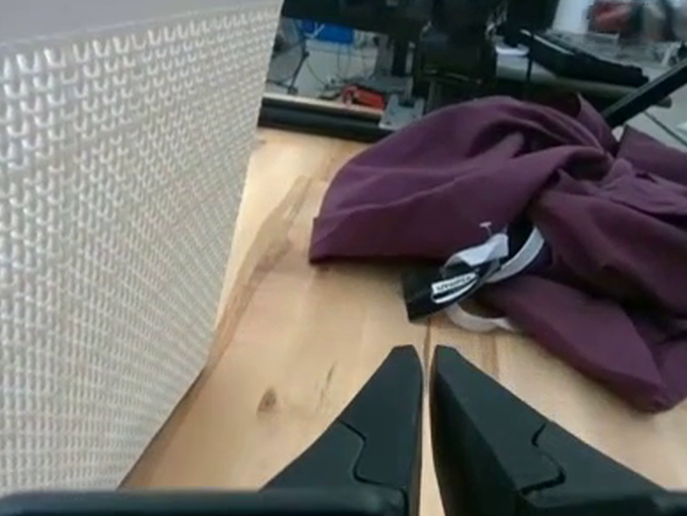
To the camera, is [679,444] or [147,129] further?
[679,444]

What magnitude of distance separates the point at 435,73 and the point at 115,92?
578mm

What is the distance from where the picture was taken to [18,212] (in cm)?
14.3

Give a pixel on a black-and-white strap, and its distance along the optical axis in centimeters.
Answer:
(467, 274), 42.5 centimeters

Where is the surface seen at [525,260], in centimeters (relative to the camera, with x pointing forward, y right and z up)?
(42.7, 13.8, -0.2)

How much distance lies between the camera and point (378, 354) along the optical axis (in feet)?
1.247

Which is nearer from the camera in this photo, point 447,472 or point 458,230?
point 447,472

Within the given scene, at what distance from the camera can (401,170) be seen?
49.0 centimetres

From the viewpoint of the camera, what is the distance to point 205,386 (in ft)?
1.102

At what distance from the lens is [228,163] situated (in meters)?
0.270

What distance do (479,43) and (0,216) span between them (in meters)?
0.601

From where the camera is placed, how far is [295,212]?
0.570 m

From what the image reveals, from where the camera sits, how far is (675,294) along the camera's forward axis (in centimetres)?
41.5

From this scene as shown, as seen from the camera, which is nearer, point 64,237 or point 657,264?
point 64,237

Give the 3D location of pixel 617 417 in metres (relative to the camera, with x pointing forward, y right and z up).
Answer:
(0.345, 0.171, -0.100)

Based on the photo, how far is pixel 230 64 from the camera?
0.231 m

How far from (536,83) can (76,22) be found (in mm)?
994

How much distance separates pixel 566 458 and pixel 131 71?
0.155 metres
